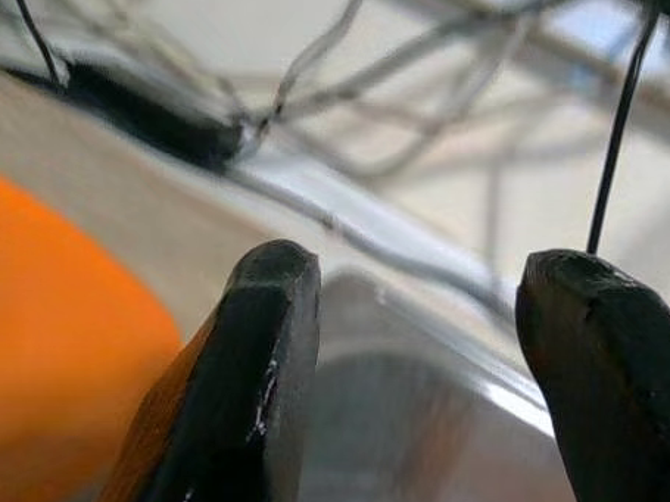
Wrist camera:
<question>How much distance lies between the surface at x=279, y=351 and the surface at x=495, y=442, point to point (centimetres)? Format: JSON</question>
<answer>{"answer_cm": 33.5}</answer>
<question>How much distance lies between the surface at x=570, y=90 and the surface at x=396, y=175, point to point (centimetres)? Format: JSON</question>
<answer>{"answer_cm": 14.6}</answer>
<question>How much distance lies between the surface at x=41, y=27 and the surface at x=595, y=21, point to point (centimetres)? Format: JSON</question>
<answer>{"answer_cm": 46.1}</answer>
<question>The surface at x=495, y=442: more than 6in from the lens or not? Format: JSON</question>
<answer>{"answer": true}</answer>
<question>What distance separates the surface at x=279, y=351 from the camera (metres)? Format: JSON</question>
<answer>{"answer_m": 0.067}</answer>
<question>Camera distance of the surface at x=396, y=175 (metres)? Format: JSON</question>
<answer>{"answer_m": 0.472}</answer>
